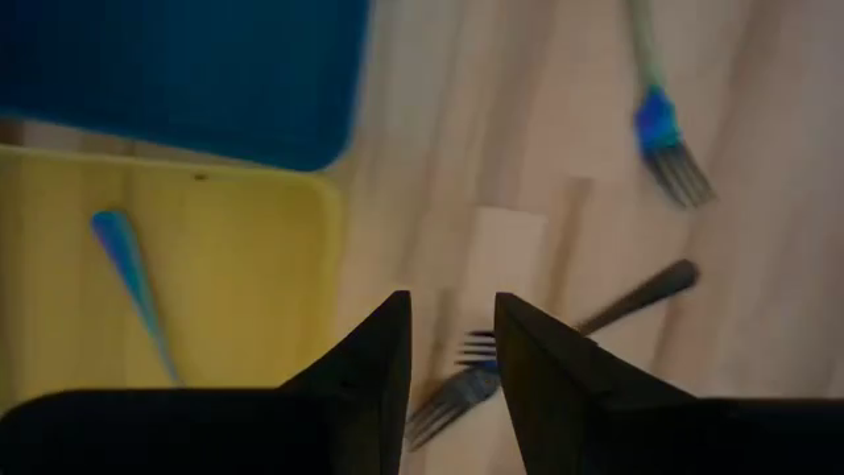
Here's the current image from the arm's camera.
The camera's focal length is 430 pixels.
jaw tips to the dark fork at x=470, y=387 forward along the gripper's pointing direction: 11.7 cm
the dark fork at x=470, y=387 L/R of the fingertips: right
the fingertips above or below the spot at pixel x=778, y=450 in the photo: above
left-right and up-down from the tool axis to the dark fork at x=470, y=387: right by 1.7 cm; down by 11.6 cm
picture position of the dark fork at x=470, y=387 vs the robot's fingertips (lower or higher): lower
